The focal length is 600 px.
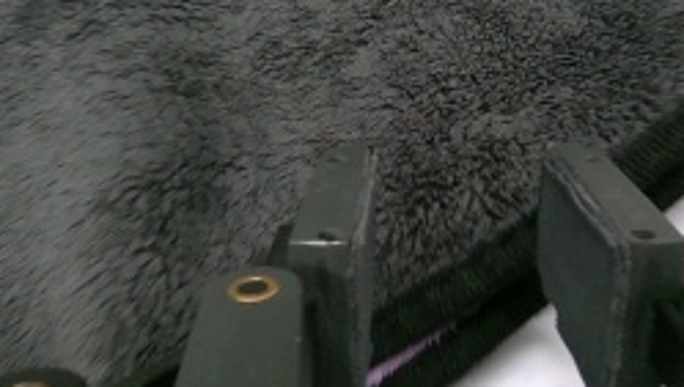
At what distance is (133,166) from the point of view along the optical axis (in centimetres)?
11.8

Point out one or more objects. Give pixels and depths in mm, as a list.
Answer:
- folded dark grey towel (278, 97): 131 mm

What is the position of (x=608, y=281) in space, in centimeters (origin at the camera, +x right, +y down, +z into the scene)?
(3.2, 1.1, 7.0)

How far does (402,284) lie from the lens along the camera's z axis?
105 mm

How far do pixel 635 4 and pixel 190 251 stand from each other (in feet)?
0.37

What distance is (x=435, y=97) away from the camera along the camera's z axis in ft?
0.44

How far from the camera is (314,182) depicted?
0.279 ft

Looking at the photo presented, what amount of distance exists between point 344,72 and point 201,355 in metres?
0.10

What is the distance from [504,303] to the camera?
11.6 cm

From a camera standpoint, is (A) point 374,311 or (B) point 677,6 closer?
(A) point 374,311

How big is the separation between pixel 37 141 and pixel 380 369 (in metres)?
0.09

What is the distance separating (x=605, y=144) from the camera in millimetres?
108

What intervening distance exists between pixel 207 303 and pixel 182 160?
5.6cm

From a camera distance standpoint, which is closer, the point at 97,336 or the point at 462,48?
the point at 97,336

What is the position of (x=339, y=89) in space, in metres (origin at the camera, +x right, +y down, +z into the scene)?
(0.000, -0.025, 0.140)

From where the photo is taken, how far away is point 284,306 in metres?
0.07

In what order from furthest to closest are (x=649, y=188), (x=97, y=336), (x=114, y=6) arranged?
(x=114, y=6) > (x=649, y=188) > (x=97, y=336)

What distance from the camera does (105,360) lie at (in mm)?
97
